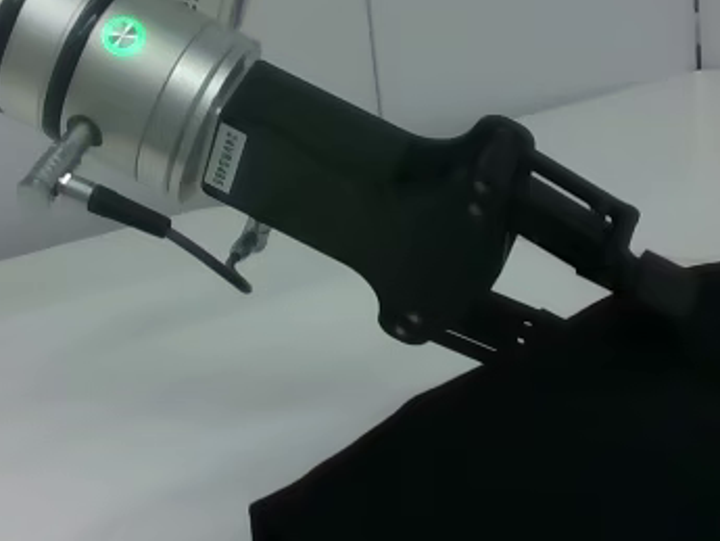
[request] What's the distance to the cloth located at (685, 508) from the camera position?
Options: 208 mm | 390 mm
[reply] 390 mm
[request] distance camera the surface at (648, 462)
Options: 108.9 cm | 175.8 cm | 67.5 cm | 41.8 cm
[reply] 41.8 cm
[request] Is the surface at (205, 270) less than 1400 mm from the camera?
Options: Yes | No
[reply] Yes
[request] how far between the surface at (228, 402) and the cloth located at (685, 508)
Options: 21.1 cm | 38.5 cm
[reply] 21.1 cm
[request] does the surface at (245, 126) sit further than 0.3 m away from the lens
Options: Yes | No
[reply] Yes
